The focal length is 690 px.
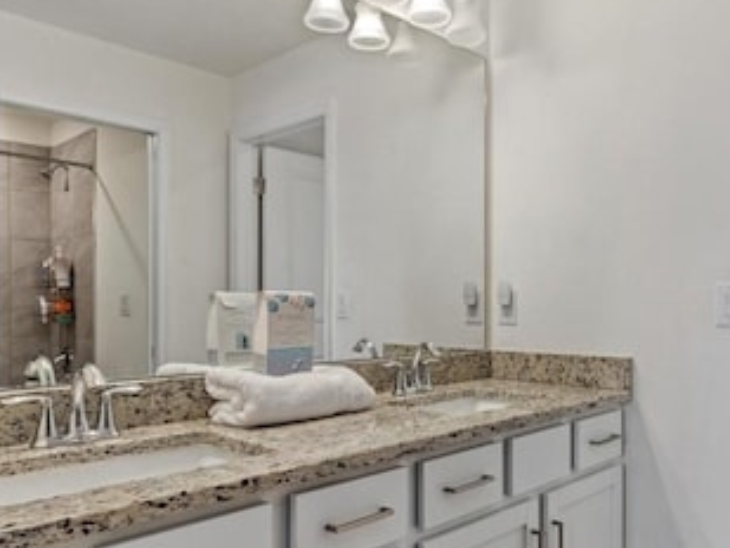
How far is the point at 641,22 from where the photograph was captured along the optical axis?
6.42 ft

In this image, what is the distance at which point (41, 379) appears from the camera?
1.46 m

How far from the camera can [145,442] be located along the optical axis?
55.5 inches

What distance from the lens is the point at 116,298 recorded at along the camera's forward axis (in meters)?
1.60

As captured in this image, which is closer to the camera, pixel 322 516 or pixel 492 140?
pixel 322 516

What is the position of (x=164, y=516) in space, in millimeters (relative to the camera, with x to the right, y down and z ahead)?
(-270, 338, 987)

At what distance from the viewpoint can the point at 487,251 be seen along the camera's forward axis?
7.70 feet

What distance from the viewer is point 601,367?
78.3 inches

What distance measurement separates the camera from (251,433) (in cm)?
147

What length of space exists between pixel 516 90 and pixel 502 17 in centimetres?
27

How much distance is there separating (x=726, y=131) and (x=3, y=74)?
65.6 inches

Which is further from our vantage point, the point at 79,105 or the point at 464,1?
the point at 464,1

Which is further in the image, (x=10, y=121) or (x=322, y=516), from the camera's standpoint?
(x=10, y=121)

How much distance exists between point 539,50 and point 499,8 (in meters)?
0.25

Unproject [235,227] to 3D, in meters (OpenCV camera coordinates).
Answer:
(-0.31, -0.11, 1.80)

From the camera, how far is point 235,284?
1780mm

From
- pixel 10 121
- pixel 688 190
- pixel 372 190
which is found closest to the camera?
pixel 10 121

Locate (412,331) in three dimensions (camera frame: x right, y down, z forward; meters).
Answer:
(0.16, 0.19, 2.20)

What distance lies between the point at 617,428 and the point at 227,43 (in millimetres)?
1455

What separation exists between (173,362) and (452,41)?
51.9 inches

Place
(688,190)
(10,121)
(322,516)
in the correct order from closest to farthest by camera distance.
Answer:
(322,516) < (10,121) < (688,190)

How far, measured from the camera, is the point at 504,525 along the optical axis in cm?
150

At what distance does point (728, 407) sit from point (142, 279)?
150cm
